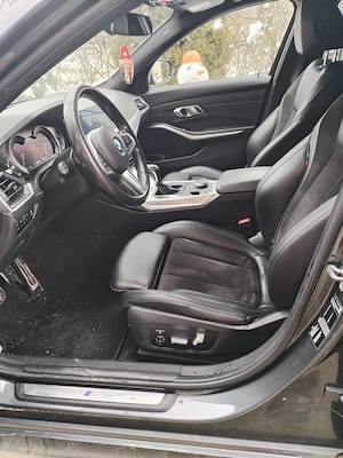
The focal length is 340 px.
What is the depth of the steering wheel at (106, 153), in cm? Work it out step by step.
Edge pixels: (72, 88), (140, 205)
Physical size: about 39.0 cm
Apparent size = sqrt((140 - 72)^2 + (205 - 88)^2) = 135 px
Distance from the camera = focal length * physical size / apparent size = 340 * 39.0 / 135 = 98.2 cm
